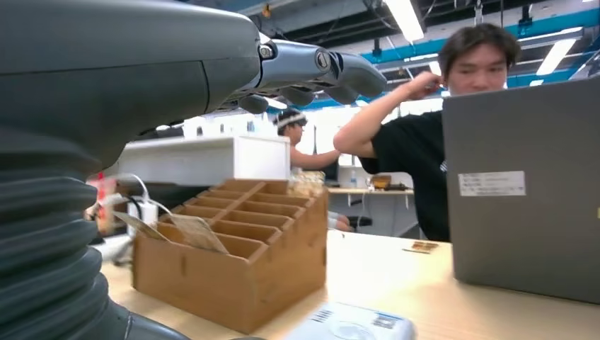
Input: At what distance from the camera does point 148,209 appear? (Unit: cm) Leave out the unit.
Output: 56.5
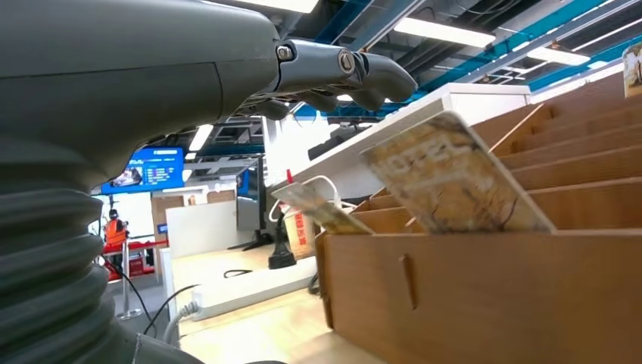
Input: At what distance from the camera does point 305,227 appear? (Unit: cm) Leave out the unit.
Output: 83.2
